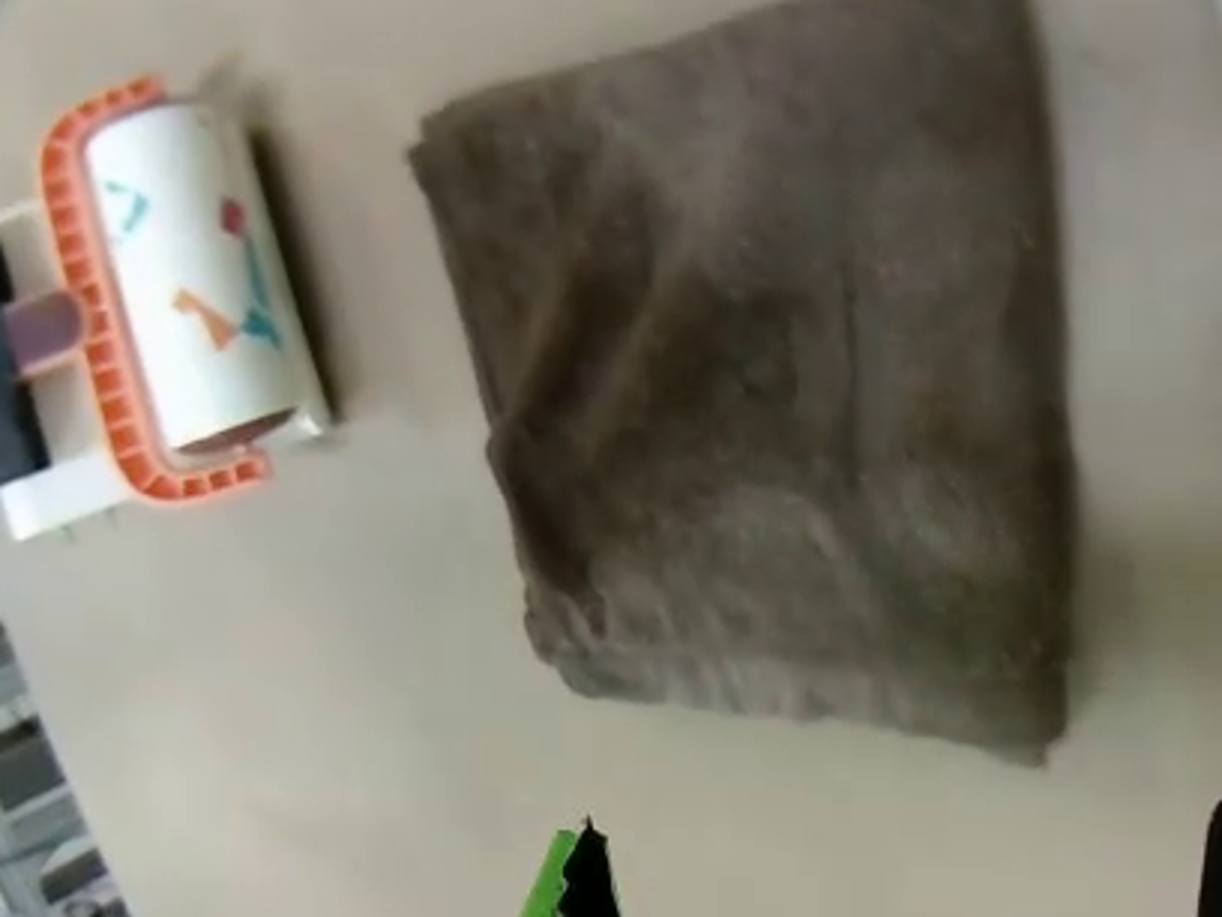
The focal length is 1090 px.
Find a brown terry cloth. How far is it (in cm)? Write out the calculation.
Position in the image: (750, 253)
Edge pixels: (705, 30), (876, 722)
Size in the image = √((876 - 705)² + (722 - 30)²) = 713 px
Real size ≈ 15.5 cm
Depth = focal length · real size / size in the image = 1090 · 15.5 / 713 = 23.7 cm
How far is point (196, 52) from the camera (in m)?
0.329
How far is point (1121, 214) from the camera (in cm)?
18.8
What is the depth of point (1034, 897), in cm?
24.7
